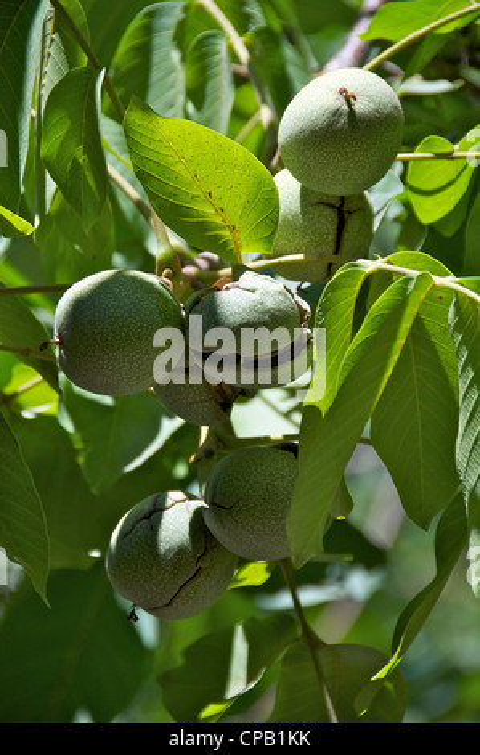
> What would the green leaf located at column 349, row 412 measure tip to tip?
about 4.0 inches
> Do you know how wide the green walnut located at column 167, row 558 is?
about 1.8 inches
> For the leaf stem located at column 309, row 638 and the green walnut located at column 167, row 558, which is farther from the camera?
the leaf stem
